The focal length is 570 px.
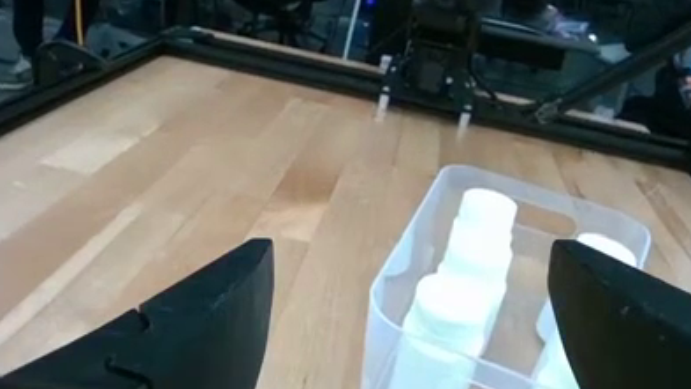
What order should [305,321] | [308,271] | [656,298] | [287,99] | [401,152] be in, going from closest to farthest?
[656,298]
[305,321]
[308,271]
[401,152]
[287,99]

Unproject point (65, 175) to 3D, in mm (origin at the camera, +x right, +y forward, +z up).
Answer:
(-225, 456, 16)

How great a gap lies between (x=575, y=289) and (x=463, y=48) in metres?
0.661

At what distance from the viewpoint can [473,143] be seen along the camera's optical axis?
684 millimetres

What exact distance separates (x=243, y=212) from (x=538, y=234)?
0.256m

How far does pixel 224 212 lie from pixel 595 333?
0.384m

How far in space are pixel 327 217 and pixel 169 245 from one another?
131 millimetres

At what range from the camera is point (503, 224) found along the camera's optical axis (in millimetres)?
371

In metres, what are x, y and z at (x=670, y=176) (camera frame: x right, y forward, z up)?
(0.403, 0.700, 0.022)

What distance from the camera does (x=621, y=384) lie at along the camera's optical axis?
0.271 ft

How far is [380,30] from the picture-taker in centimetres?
106.3

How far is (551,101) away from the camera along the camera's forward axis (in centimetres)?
72.3

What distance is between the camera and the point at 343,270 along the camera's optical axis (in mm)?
409

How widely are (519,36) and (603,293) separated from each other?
1.064m

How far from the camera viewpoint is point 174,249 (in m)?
0.395

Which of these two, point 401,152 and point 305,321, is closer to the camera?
point 305,321

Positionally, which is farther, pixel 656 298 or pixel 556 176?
pixel 556 176

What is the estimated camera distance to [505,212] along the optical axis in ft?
1.228

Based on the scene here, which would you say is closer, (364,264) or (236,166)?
(364,264)

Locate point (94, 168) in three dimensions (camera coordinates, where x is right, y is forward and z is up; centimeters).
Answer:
(-21.0, 47.5, 2.2)

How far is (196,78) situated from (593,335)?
682mm

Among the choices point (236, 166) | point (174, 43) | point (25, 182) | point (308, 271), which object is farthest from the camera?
point (174, 43)

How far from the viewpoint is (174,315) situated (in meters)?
0.073
